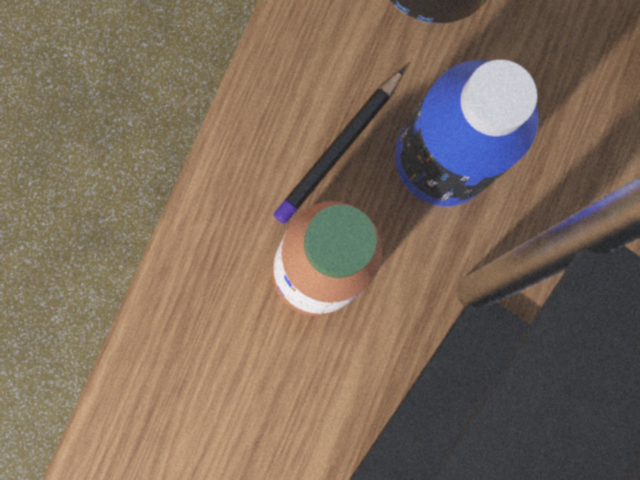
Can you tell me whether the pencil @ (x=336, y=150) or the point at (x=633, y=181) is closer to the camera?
The point at (x=633, y=181)

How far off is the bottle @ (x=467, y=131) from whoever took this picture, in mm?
563 mm

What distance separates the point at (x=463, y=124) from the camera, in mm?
563 mm

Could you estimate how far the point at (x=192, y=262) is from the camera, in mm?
647 mm

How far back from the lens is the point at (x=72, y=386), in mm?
1434 mm

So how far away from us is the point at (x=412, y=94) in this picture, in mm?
672 mm

